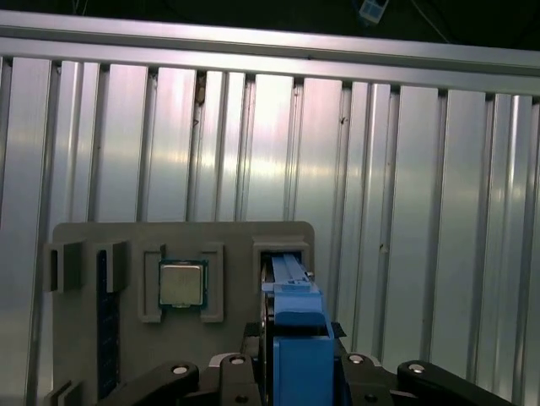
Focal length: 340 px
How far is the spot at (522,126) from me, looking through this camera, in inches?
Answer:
Somewhere near 10.8 inches.
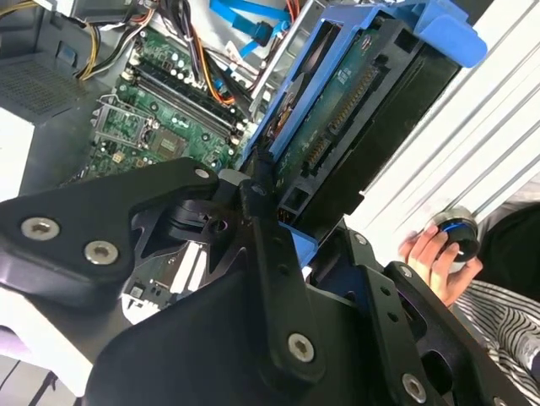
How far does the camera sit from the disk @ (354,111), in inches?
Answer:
Close to 4.3 inches.
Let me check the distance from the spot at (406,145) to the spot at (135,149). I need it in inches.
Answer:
Straight line: 14.7 inches.
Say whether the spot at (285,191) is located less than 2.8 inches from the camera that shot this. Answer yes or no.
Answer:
No.
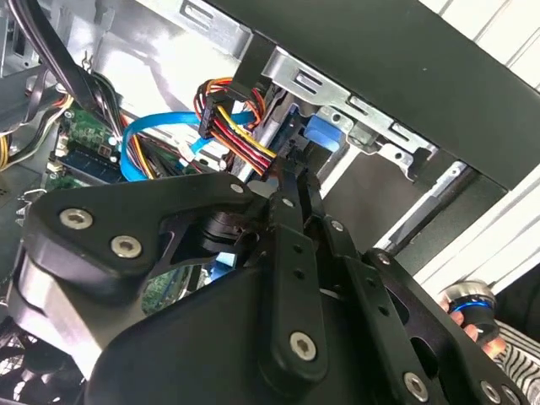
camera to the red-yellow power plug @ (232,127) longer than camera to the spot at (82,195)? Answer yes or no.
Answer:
Yes.
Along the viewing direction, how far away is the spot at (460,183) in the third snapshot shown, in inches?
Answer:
The camera is 6.0 inches from the spot at (460,183) in the third snapshot shown.
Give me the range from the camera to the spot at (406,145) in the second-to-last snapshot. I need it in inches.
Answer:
It's 17.8 inches away.
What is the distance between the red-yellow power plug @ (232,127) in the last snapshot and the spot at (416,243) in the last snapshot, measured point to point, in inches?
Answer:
Looks like 4.2 inches.
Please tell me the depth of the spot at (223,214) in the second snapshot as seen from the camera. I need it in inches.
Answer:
Looks like 4.5 inches.
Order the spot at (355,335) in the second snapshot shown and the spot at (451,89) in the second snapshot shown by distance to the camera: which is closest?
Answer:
Pretty sure it's the spot at (355,335) in the second snapshot shown.
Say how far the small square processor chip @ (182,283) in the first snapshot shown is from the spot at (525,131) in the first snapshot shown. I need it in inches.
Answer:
It's about 12.0 inches.
